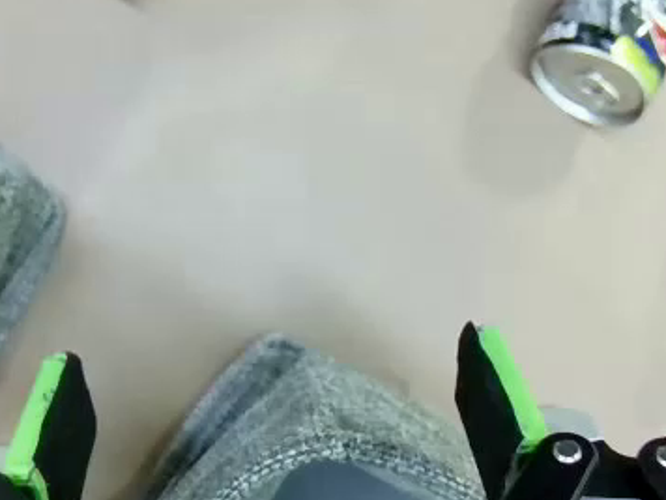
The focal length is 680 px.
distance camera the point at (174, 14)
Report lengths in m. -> Roughly 0.247m from the viewpoint.
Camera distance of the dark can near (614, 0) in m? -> It's roughly 0.245m from the lens.
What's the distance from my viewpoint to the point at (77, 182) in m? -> 0.237m or so.
